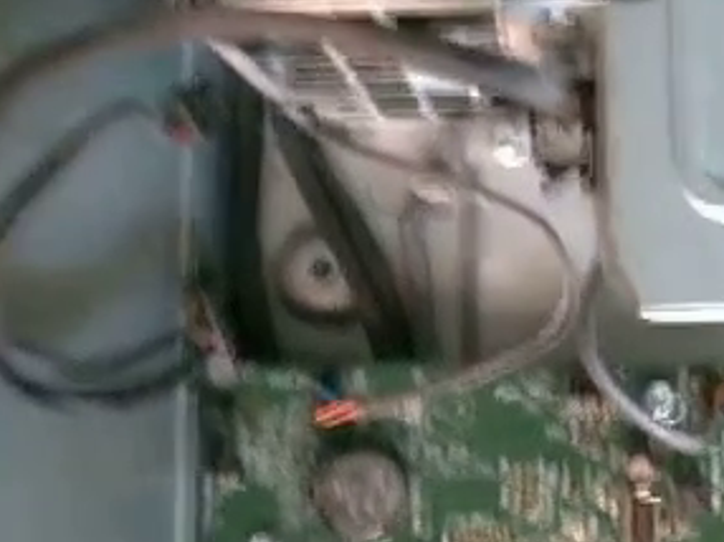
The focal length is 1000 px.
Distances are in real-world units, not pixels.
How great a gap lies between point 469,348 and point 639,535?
62 mm

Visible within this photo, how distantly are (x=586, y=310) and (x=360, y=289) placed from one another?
0.208 ft

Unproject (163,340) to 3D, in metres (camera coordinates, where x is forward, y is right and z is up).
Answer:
(0.202, -0.038, -0.014)

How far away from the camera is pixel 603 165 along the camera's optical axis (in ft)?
0.53

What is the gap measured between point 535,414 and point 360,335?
0.05m

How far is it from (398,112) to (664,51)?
0.10m

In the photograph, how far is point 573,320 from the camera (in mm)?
243

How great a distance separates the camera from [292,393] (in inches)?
9.62

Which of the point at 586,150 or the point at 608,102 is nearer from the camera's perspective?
the point at 608,102

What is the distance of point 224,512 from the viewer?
0.805 feet

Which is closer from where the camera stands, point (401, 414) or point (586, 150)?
point (586, 150)

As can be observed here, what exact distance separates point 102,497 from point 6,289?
58mm

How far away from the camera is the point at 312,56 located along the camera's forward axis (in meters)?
0.20

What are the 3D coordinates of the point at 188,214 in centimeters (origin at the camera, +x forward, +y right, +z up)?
(24.4, -4.0, 1.3)

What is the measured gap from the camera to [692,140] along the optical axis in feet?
0.50

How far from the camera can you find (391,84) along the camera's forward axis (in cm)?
21.9

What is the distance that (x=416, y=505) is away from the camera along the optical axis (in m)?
0.24

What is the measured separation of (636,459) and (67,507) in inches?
4.78

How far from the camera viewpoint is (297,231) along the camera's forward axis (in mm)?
262

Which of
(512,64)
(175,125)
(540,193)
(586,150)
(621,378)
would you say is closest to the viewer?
(512,64)

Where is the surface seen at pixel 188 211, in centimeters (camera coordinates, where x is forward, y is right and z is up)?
(24.4, -4.0, 1.4)

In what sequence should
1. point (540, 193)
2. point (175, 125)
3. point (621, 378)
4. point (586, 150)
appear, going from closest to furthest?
point (586, 150)
point (175, 125)
point (621, 378)
point (540, 193)

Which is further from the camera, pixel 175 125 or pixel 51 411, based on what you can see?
pixel 175 125
